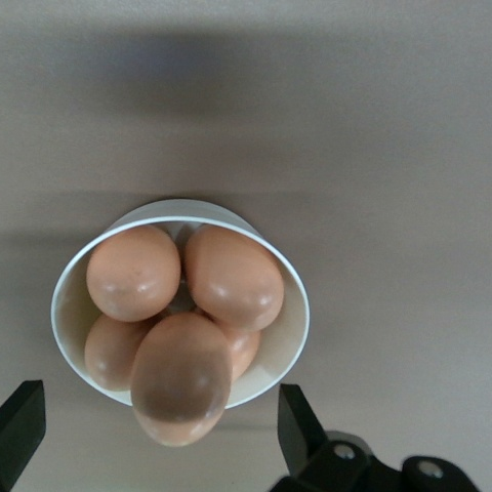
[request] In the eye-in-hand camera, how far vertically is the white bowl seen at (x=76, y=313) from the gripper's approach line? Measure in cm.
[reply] up 2.4 cm
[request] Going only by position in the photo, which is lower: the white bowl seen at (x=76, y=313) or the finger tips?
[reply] the finger tips
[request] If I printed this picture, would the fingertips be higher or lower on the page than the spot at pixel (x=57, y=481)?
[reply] higher
